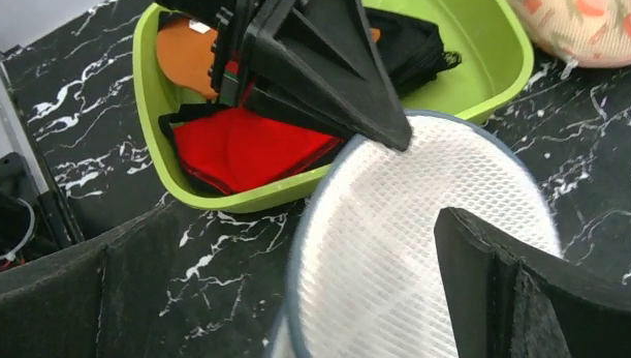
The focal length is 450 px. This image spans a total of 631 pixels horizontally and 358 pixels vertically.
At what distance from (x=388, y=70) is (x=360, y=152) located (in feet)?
0.719

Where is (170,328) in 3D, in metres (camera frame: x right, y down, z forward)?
(-0.130, 0.134, 0.410)

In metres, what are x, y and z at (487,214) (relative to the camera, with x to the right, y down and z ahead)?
(0.088, 0.018, 0.225)

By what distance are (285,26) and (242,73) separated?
0.094 ft

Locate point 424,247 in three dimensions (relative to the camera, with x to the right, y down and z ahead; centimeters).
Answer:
(5.2, 3.3, 21.2)

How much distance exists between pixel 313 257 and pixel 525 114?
1.158 feet

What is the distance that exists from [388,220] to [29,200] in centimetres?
44.0

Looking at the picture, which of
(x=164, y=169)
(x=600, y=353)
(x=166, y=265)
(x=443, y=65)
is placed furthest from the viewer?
(x=443, y=65)

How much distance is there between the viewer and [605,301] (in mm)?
65

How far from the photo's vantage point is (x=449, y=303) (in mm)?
133

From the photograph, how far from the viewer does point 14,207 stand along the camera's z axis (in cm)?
43.6

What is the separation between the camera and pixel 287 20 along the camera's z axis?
0.189 meters

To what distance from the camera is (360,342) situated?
191 mm

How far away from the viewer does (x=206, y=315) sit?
0.411 m

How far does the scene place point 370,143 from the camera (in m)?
0.202

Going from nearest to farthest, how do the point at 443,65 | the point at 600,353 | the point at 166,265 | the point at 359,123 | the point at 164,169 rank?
the point at 600,353
the point at 166,265
the point at 359,123
the point at 164,169
the point at 443,65

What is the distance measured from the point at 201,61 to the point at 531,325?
44.6 cm

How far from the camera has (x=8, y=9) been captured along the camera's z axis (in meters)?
0.603

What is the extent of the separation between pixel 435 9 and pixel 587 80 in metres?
0.181

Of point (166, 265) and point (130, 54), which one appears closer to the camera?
point (166, 265)

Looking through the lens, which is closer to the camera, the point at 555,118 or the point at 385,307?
the point at 385,307

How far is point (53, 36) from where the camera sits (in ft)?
1.977

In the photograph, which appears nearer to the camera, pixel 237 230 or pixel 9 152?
pixel 237 230
